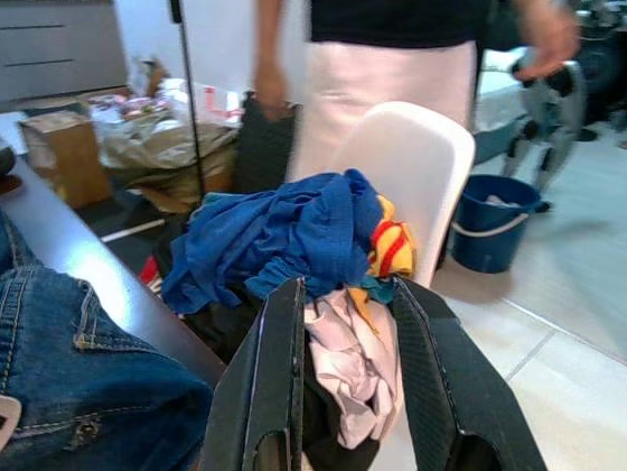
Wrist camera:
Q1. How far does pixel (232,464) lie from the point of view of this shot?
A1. 6.3 cm.

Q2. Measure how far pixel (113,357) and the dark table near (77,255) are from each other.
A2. 21.5 cm.

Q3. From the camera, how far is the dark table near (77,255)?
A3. 40.6 cm.

